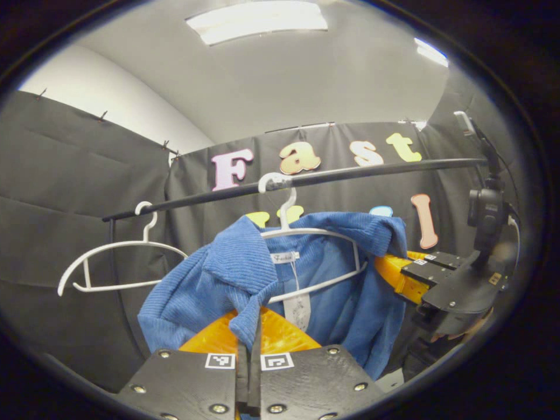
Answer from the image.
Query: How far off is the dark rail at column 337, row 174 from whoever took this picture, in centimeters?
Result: 27.0 cm
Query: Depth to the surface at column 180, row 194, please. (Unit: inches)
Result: 41.9 in
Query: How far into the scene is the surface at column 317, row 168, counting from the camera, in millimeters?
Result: 985 mm
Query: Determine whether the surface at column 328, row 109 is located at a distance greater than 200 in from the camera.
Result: no
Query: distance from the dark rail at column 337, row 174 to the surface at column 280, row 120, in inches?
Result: 97.7 in
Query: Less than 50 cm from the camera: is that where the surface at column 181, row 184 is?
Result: no
